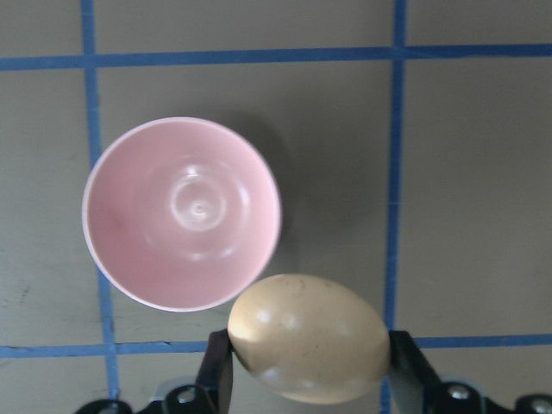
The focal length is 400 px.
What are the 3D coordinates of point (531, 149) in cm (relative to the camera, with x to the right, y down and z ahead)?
(19.4, -4.4, 30.6)

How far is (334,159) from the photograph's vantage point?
30.7cm

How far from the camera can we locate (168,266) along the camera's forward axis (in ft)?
0.962

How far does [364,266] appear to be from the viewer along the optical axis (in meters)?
0.321

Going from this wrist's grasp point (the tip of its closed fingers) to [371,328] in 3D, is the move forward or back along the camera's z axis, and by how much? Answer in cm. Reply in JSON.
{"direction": "back", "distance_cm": 3.0}

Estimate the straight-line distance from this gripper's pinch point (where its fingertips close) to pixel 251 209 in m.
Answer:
0.158

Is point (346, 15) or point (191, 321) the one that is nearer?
point (346, 15)

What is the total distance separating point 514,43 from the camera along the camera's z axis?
294 mm

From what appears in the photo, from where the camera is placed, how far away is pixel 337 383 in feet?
0.409

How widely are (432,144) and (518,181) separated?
75 mm

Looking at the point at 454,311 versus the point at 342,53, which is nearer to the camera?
the point at 342,53

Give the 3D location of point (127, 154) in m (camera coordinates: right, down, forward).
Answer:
(-0.099, -0.033, 0.258)

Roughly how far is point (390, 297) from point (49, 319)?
281 millimetres

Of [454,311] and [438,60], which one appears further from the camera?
[454,311]

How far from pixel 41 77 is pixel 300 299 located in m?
0.281

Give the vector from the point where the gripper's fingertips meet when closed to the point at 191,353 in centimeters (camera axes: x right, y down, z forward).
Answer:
(-8.5, 6.4, 17.2)

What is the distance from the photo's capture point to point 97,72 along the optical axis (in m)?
0.298

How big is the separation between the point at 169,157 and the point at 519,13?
27.5 centimetres

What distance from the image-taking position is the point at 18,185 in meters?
0.312

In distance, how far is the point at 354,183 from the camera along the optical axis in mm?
310

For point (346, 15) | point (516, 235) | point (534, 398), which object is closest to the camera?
point (534, 398)

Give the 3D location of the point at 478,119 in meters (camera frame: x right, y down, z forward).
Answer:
(0.151, -0.066, 0.303)

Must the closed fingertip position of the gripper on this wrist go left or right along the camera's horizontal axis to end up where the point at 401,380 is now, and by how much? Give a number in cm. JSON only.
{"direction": "right", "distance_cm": 3.0}

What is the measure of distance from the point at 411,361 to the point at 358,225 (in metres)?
0.191

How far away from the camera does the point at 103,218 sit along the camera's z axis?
0.263m

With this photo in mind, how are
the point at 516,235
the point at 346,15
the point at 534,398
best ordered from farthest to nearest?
the point at 516,235 > the point at 346,15 > the point at 534,398

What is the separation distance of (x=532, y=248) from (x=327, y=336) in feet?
0.885
